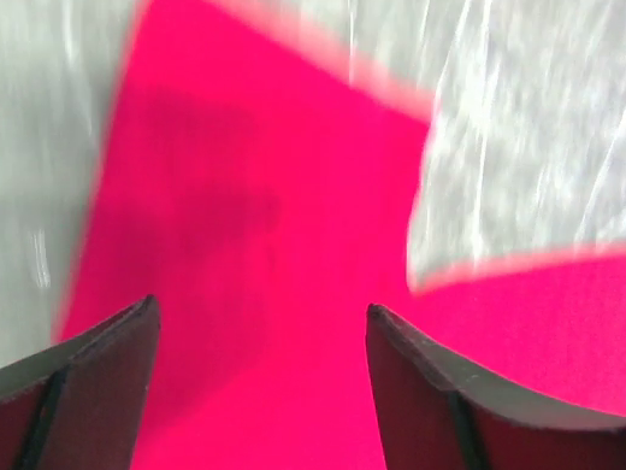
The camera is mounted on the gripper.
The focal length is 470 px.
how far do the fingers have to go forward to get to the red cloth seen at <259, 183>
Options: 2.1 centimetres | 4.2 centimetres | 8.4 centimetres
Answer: 8.4 centimetres
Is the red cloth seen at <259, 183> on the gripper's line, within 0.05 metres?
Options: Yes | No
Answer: Yes
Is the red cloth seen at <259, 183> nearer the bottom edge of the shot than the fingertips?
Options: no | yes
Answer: no
